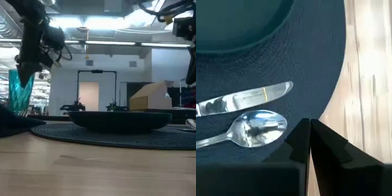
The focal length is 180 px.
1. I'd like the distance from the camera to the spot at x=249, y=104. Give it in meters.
~0.196 metres
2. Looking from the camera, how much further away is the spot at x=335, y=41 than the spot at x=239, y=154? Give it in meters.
~0.072 metres
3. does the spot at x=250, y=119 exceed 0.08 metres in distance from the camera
yes
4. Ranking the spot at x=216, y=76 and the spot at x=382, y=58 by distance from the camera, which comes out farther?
the spot at x=382, y=58
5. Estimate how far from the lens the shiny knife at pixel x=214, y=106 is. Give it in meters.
~0.176 metres
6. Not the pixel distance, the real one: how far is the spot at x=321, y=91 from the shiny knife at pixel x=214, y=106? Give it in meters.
~0.140 metres
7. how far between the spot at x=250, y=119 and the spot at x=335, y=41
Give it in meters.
~0.170 metres
